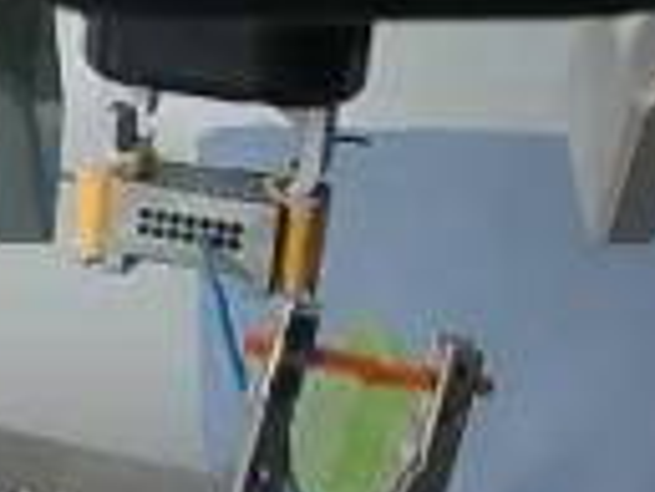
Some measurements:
Question: Depth of point x=383, y=398 from the viewer? A rough figure will do.
Answer: 669 millimetres.

Question: Can you see whether point x=500, y=453 or point x=53, y=408 is farther from the camera?
Answer: Point x=53, y=408.

Question: Point x=408, y=261 — depth? A rough figure will do.
Answer: 1015 millimetres.

Question: What's the length of the vector from point x=53, y=408 to point x=352, y=291? A rough figure will do.
Answer: 253 millimetres.

Question: Depth of point x=586, y=342 from the viewer? A rough figure will do.
Answer: 980 millimetres.

